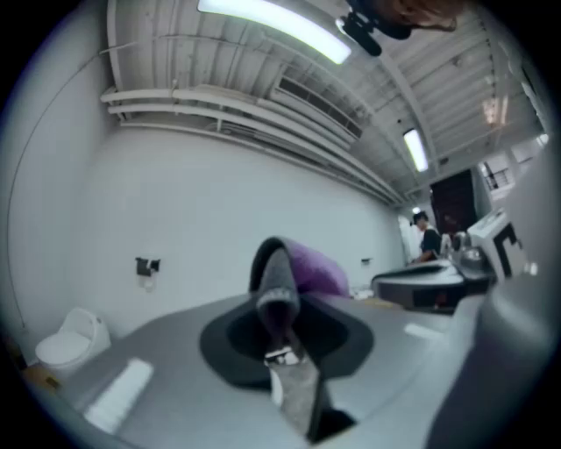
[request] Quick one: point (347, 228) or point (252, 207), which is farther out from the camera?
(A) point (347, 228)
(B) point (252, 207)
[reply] A
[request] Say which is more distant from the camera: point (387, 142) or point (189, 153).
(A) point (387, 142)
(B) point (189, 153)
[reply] A
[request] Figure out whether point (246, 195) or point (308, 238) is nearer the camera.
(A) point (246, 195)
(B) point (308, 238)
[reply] A
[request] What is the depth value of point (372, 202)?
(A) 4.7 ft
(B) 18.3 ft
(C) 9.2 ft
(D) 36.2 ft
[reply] C
